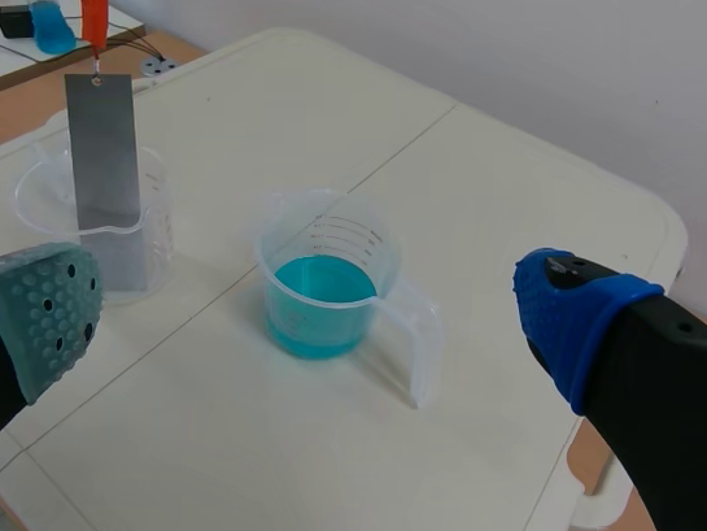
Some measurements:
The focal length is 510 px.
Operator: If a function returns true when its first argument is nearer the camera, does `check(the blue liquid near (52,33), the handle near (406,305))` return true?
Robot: No.
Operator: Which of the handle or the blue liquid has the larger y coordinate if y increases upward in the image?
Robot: The blue liquid.
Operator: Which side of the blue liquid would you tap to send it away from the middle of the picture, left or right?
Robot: Right.
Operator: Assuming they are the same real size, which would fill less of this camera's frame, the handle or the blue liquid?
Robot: The blue liquid.
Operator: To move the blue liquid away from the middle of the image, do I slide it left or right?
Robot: Left.
